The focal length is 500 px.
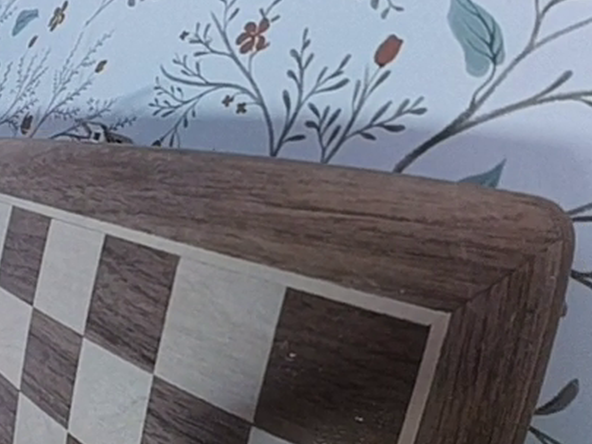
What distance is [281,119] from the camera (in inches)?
5.52

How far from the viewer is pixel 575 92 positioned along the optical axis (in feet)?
0.331

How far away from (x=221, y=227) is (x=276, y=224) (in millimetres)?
15

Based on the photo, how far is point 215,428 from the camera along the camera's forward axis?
10.1 centimetres

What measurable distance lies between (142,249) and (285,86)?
0.061 metres

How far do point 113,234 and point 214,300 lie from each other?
4.1 cm

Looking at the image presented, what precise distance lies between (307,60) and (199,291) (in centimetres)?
7.3

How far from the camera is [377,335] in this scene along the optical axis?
0.288 feet

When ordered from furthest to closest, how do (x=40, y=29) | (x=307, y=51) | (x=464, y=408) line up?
1. (x=40, y=29)
2. (x=307, y=51)
3. (x=464, y=408)

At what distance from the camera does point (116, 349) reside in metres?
0.121

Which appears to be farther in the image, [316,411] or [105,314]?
[105,314]

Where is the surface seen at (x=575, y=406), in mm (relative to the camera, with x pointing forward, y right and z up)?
(89, 59, -38)

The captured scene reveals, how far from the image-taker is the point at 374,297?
90mm

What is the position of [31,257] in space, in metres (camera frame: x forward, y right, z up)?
(0.151, -0.088, -0.011)

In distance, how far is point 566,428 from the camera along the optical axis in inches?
3.48

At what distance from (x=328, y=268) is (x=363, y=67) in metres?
0.062

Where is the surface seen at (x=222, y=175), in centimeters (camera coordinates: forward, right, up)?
(11.5, -1.7, 1.1)

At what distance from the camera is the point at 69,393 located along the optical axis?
129 millimetres

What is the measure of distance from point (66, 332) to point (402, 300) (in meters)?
0.100

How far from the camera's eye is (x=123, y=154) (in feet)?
0.445

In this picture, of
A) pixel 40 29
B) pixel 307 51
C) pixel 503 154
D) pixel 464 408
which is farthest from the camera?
pixel 40 29

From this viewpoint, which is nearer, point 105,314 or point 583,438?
point 583,438

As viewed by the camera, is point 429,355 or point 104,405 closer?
point 429,355
